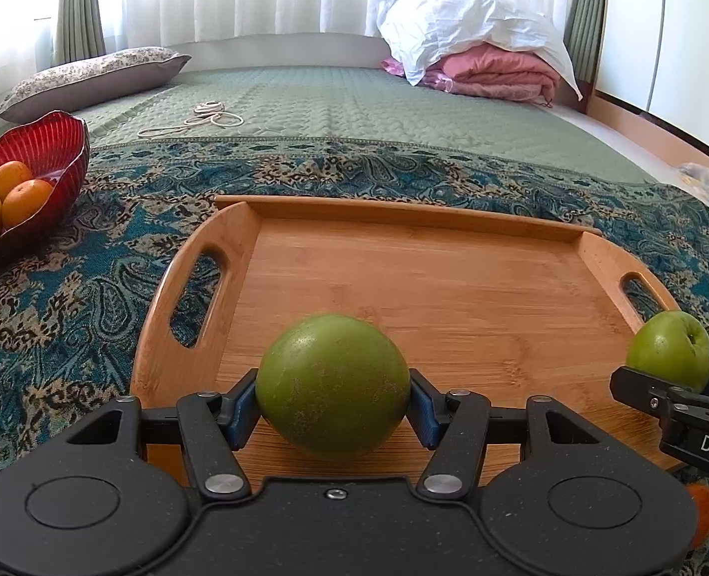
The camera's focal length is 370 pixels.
How far back from the lens is the wooden tray located at x=413, y=270?
A: 6.0 in
B: 10.5 in
B
How far back from the lens is the round green fruit located at x=332, y=370?
A: 19.8 in
B: 4.5 in
C: 41.6 in
D: 9.4 in
B
How far back from the lens is point x=489, y=259?
A: 23.6 in
B: 5.5 in
C: 11.4 in
D: 2.7 in
C
How far back from the lens is point x=241, y=0?
A: 43.4 in
B: 29.5 in
A
How far back from the lens is the patterned blue cloth located at x=63, y=320?
A: 14.9 in
B: 4.1 in
C: 7.8 in
D: 2.1 in
C
